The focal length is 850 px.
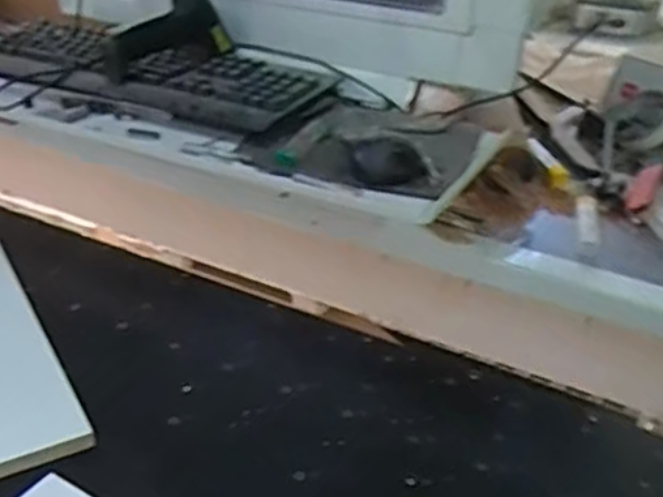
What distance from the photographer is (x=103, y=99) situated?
3.050ft

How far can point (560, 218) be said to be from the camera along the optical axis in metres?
0.910

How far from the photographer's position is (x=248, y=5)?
0.985 m

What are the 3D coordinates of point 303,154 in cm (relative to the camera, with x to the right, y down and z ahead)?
(-2.8, -9.3, 84.6)

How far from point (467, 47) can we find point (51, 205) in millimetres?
1079

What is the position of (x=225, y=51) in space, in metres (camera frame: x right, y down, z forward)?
(-0.123, -0.226, 0.983)

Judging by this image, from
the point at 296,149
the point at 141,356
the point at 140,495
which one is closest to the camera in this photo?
the point at 140,495

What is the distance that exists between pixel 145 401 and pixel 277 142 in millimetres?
296

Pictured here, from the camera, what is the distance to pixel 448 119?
88.9 cm

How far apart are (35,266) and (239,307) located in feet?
0.865

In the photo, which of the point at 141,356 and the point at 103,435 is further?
the point at 141,356

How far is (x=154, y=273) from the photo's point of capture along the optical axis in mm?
1027

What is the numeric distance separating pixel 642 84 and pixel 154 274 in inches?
25.29

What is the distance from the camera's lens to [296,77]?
93.9 cm

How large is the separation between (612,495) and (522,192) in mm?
331

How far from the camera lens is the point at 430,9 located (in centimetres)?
89.6

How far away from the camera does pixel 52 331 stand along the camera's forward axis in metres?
0.980

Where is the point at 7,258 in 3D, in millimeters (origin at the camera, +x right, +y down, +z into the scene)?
(-406, 13, 1046)

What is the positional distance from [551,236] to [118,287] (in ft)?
1.640

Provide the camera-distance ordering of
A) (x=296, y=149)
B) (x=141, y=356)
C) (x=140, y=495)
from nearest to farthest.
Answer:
(x=140, y=495)
(x=296, y=149)
(x=141, y=356)

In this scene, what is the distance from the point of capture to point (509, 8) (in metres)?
0.867

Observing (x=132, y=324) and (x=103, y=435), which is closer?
(x=103, y=435)
